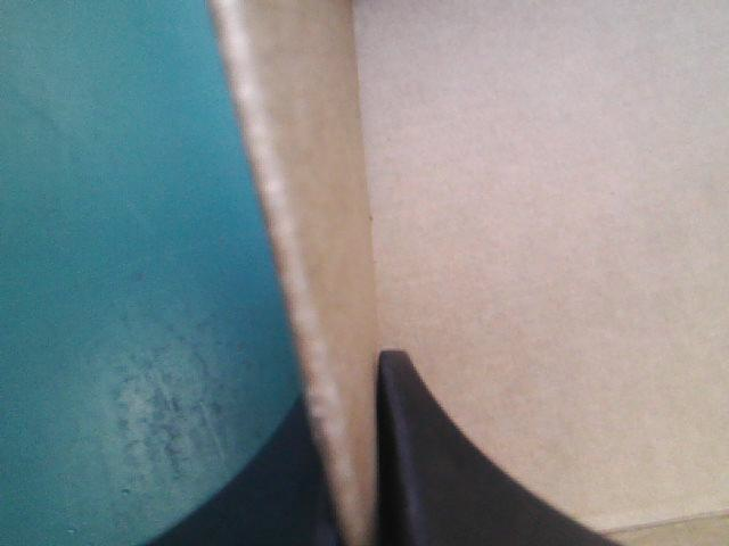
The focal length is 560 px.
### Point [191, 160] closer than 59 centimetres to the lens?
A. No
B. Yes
B.

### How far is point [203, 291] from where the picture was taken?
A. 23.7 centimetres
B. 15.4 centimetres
A.

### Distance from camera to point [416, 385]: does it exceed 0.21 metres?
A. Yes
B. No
B.

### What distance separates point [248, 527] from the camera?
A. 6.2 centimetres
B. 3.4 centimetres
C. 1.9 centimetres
A.

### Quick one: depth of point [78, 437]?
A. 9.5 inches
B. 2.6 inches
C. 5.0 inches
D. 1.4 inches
A.

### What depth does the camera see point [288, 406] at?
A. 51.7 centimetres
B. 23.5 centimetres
B.

